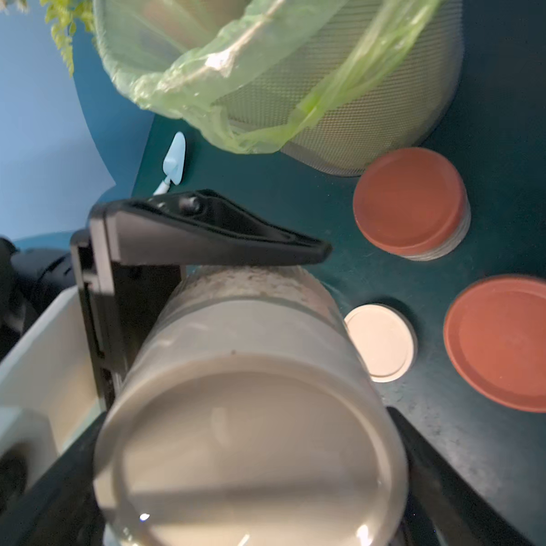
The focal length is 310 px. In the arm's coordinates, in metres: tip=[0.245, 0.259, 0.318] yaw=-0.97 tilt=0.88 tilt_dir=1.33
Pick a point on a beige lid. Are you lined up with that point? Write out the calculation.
Beige lid: pixel (378, 326)
Spot straight below the gripper: (239, 430)
Gap right in the picture ≈ -0.038 m (measured parallel to the ground, though from here the point appears right of the landing spot)
Gap up in the picture ≈ 0.015 m
Picture right, in the arm's axes = (cos(yaw), sin(yaw)) = (cos(-0.97), sin(-0.97)) = (0.565, -0.825)
Picture up, in the arm's axes = (-sin(yaw), cos(yaw)) = (0.825, 0.565)
Move = gap right × picture right + gap up × picture up = -0.038 × (0.565, -0.825) + 0.015 × (0.825, 0.565) = (-0.009, 0.040) m
Target = tip + move = (0.245, 0.259) + (-0.009, 0.040) = (0.236, 0.299) m
Distance to move = √((-0.009)² + 0.040²) = 0.041 m
Lined up (within 0.02 m)? 0.041 ≥ 0.02, so no
